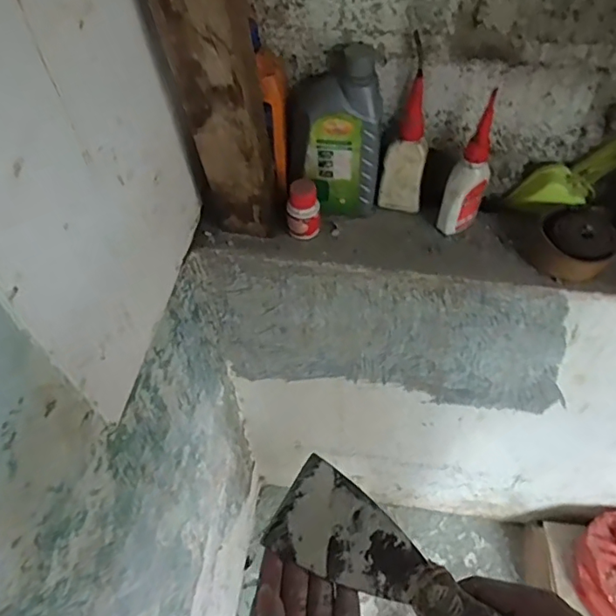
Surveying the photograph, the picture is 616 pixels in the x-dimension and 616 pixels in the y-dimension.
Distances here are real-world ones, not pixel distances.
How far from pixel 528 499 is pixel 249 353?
74.6cm

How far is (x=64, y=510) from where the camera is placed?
47.3 cm

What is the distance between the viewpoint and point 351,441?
3.579 feet

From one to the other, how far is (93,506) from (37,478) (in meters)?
0.112

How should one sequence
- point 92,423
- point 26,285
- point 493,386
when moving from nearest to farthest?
point 26,285
point 92,423
point 493,386

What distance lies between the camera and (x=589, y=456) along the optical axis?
973 mm

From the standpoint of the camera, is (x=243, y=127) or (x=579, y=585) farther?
(x=579, y=585)

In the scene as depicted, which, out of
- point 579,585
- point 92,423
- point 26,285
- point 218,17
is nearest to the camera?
point 26,285

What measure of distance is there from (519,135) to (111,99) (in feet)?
1.537

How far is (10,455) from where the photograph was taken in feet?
1.285

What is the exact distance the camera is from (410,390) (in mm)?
882

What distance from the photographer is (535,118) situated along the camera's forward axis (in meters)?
0.627

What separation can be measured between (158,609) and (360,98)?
2.324 feet

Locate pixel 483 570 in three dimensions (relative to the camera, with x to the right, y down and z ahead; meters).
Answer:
(0.420, 0.626, 1.279)

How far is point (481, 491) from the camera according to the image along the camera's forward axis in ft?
3.907

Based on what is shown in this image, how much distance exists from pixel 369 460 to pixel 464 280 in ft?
2.030

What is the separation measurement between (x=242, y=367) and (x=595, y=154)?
0.612 meters

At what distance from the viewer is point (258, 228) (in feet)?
2.255

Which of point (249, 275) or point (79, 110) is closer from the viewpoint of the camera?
point (79, 110)

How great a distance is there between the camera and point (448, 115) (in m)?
0.643

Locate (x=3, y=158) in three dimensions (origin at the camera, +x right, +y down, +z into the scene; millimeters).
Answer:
(-194, -96, 342)

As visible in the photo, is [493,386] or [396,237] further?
[493,386]

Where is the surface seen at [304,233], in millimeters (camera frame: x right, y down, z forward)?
(-4, -95, 682)
